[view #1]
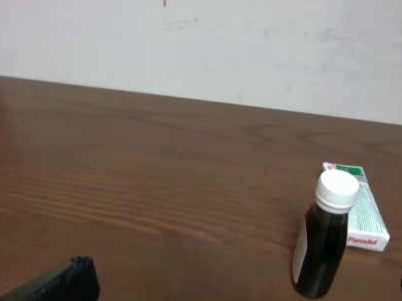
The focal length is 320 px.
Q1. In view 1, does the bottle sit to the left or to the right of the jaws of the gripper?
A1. right

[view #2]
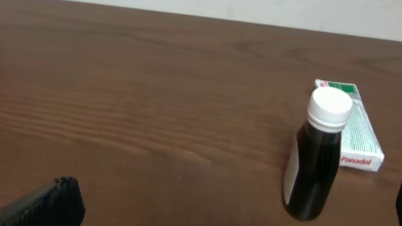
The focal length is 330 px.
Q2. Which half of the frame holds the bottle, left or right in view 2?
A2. right

